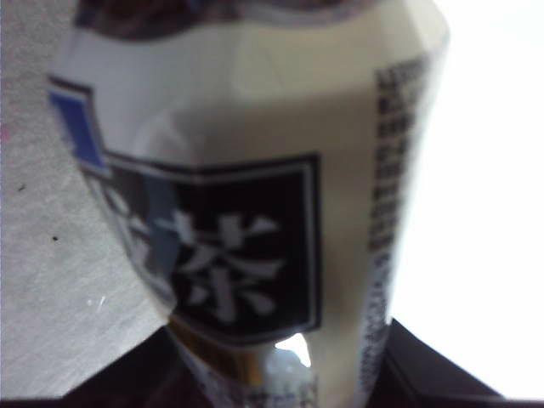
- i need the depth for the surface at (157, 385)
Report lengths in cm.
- Approximately 7.1 cm.
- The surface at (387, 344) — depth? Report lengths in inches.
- The depth is 3.3 in.
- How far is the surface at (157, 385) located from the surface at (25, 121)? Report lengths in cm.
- My estimate is 19.8 cm.
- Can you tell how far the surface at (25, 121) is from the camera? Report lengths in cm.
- The camera is 21.1 cm from the surface at (25, 121).
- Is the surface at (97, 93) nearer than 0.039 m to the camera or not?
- no
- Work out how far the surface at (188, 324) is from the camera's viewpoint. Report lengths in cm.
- It's roughly 7.2 cm from the lens.
